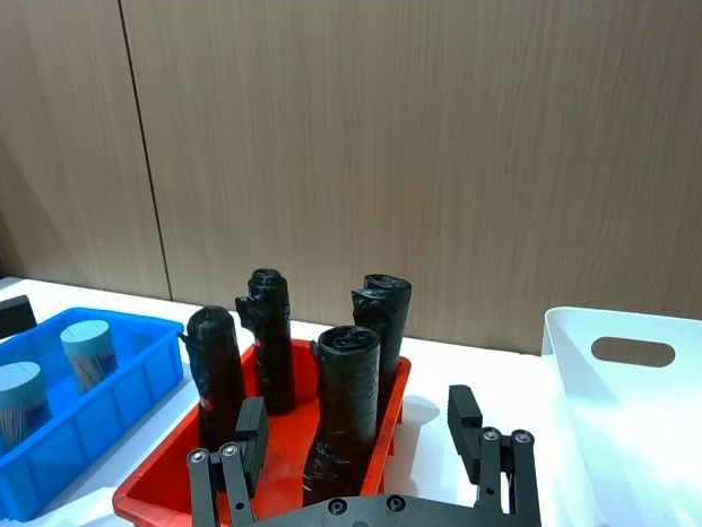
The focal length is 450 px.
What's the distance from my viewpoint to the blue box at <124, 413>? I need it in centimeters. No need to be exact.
46 centimeters.
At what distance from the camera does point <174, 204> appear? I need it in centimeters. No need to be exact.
70 centimeters.
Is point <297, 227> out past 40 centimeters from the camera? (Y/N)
Y.
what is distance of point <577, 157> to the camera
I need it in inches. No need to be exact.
20 inches.
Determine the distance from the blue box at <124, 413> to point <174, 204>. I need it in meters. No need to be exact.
0.35 meters.
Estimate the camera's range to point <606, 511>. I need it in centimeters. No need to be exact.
38 centimeters.
